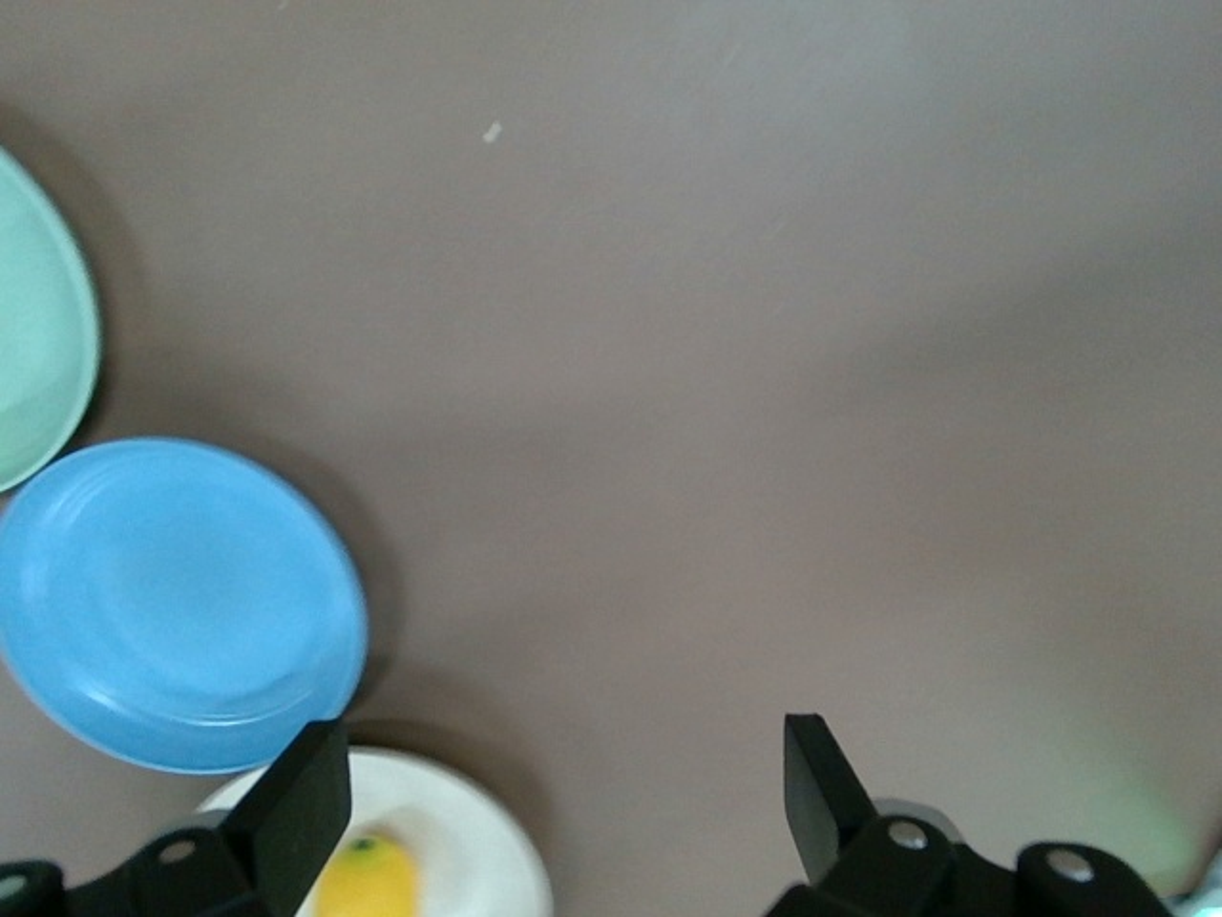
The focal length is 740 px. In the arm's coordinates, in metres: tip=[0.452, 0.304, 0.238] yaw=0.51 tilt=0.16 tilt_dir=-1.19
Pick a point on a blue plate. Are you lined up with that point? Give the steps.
Blue plate: at (184, 606)
Spot straight below the gripper: (599, 454)
Gap right in the picture ≈ -0.230 m
Gap up in the picture ≈ -0.081 m
Picture right, in the arm's axes = (cos(yaw), sin(yaw)) = (cos(0.51), sin(0.51)) = (0.873, 0.488)
Picture up, in the arm's axes = (-sin(yaw), cos(yaw)) = (-0.488, 0.873)
Move = gap right × picture right + gap up × picture up = -0.230 × (0.873, 0.488) + (-0.081) × (-0.488, 0.873) = (-0.161, -0.183) m
Goal = tip + move = (0.452, 0.304) + (-0.161, -0.183) = (0.291, 0.121) m
Distance to move = √((-0.161)² + (-0.183)²) = 0.244 m
Lined up (within 0.02 m)? 0.244 ≥ 0.02, so no
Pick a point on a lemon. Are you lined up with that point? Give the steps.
Lemon: at (371, 877)
Spot straight below the gripper: (599, 454)
Gap right in the picture ≈ -0.128 m
Gap up in the picture ≈ -0.226 m
Picture right, in the arm's axes = (cos(yaw), sin(yaw)) = (cos(0.51), sin(0.51)) = (0.873, 0.488)
Picture up, in the arm's axes = (-sin(yaw), cos(yaw)) = (-0.488, 0.873)
Move = gap right × picture right + gap up × picture up = -0.128 × (0.873, 0.488) + (-0.226) × (-0.488, 0.873) = (-0.001, -0.260) m
Goal = tip + move = (0.452, 0.304) + (-0.001, -0.260) = (0.451, 0.044) m
Distance to move = √((-0.001)² + (-0.260)²) = 0.260 m
Lined up (within 0.02 m)? 0.260 ≥ 0.02, so no
